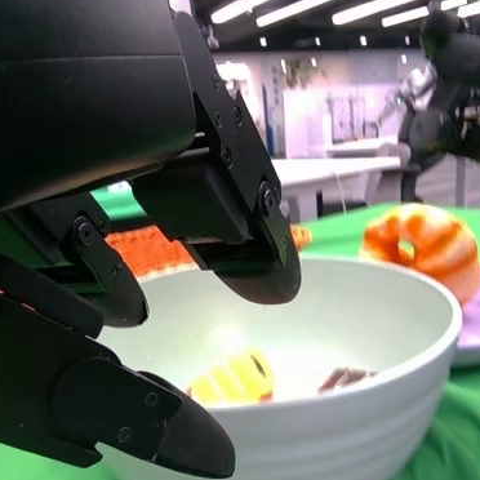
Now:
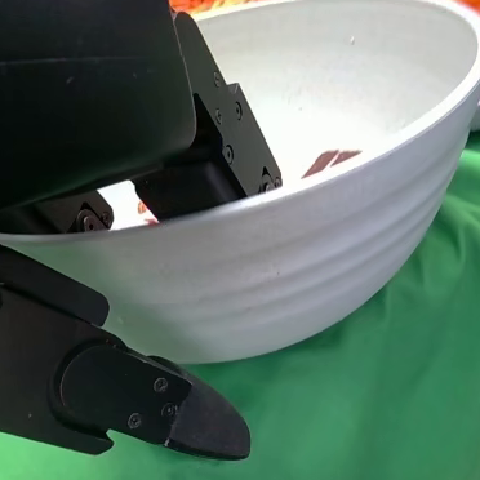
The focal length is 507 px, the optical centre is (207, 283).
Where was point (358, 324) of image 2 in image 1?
out of view
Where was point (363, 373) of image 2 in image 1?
out of view
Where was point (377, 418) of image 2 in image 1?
out of view
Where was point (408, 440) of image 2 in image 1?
out of view
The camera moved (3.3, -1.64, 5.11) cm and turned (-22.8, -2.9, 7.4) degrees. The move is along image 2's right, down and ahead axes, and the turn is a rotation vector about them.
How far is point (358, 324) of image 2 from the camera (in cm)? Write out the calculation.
Same point in image 1: out of view, so can't triangulate
Estimated depth ≈ 20.8 cm
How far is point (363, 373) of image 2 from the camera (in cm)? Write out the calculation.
Same point in image 1: out of view, so can't triangulate
Estimated depth ≈ 19.3 cm
